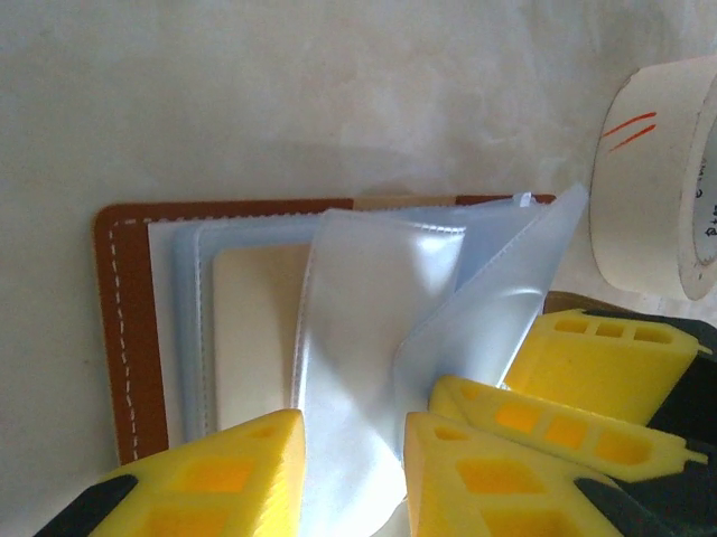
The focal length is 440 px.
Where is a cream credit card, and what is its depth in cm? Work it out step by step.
Position in the image: (252, 324)
Edges: (214, 336), (295, 336)
Span in the image = 295 - 214 = 81 px
Actual span ≈ 2.0 cm
Distance = focal length × actual span / span in the image = 440 × 2.0 / 81 = 10.9 cm
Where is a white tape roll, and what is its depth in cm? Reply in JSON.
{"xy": [667, 168], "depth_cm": 18.1}
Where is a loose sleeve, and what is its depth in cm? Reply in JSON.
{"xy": [359, 336], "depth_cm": 11.7}
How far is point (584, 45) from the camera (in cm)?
18.0
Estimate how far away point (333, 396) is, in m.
0.12
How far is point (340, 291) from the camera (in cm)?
11.1
